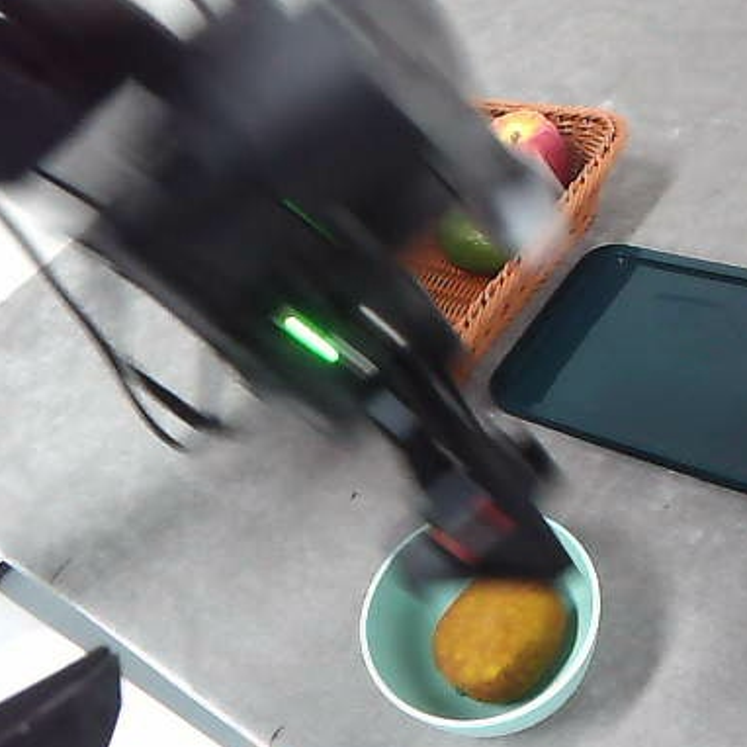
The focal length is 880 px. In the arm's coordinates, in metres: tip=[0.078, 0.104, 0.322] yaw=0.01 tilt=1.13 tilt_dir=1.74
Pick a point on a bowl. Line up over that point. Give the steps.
Bowl: at (392, 661)
Going straight down, the gripper lands: below the picture
Gap right in the picture ≈ -0.111 m
Gap up in the picture ≈ 0.157 m
Picture right, in the arm's axes = (cos(yaw), sin(yaw)) = (cos(0.01), sin(0.01)) = (1.000, 0.010)
Picture up, in the arm's axes = (-sin(yaw), cos(yaw)) = (-0.010, 1.000)
Move = gap right × picture right + gap up × picture up = -0.111 × (1.000, 0.010) + 0.157 × (-0.010, 1.000) = (-0.113, 0.156) m
Target = tip + move = (0.078, 0.104) + (-0.113, 0.156) = (-0.035, 0.260) m
Length of the move = √((-0.113)² + 0.156²) = 0.193 m
Lined up already (within 0.02 m)? 0.193 ≥ 0.02, so no
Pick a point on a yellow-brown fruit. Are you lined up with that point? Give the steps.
Yellow-brown fruit: at (497, 642)
Going straight down, the gripper lands: below the picture
Gap right in the picture ≈ -0.057 m
Gap up in the picture ≈ 0.159 m
Picture right, in the arm's axes = (cos(yaw), sin(yaw)) = (cos(0.01), sin(0.01)) = (1.000, 0.010)
Picture up, in the arm's axes = (-sin(yaw), cos(yaw)) = (-0.010, 1.000)
Move = gap right × picture right + gap up × picture up = -0.057 × (1.000, 0.010) + 0.159 × (-0.010, 1.000) = (-0.059, 0.158) m
Target = tip + move = (0.078, 0.104) + (-0.059, 0.158) = (0.019, 0.262) m
Length of the move = √((-0.059)² + 0.158²) = 0.169 m
Lined up (within 0.02 m)? 0.169 ≥ 0.02, so no
